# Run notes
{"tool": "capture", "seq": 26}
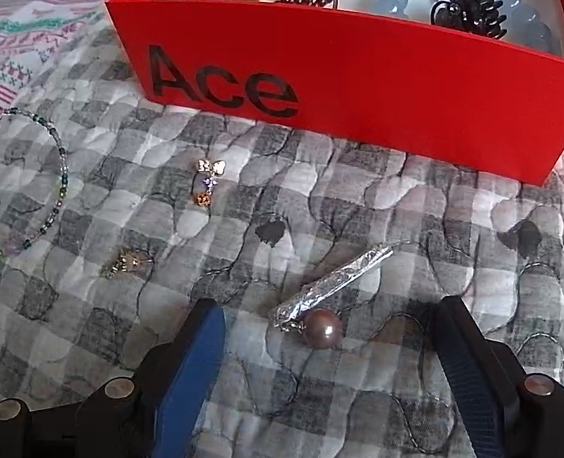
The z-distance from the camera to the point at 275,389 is eleven centimetres.
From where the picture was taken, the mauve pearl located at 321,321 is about twelve centimetres away.
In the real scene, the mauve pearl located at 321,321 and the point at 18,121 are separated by twenty centimetres, point to point.
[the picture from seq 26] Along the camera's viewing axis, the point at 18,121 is twenty centimetres out.
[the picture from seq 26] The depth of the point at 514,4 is thirteen centimetres.
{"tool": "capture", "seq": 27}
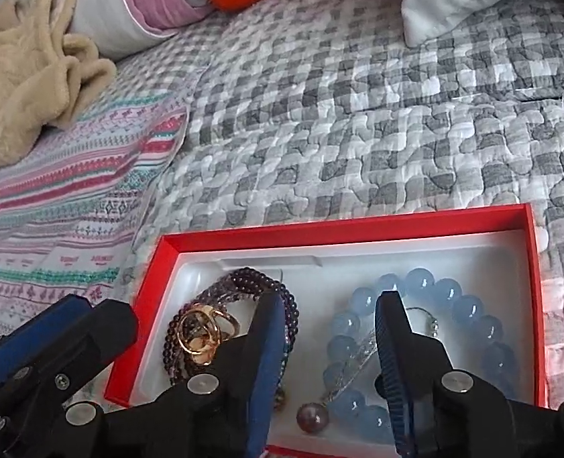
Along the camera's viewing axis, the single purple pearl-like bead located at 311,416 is fourteen centimetres out.
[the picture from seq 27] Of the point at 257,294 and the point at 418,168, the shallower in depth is the point at 257,294.
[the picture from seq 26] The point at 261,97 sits sixteen centimetres from the camera.
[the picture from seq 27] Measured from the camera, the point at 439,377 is eight centimetres away.
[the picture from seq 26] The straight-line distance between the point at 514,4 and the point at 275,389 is sixteen centimetres.
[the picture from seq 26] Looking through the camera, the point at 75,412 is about eight centimetres away.
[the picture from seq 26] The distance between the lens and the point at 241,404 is eleven centimetres.
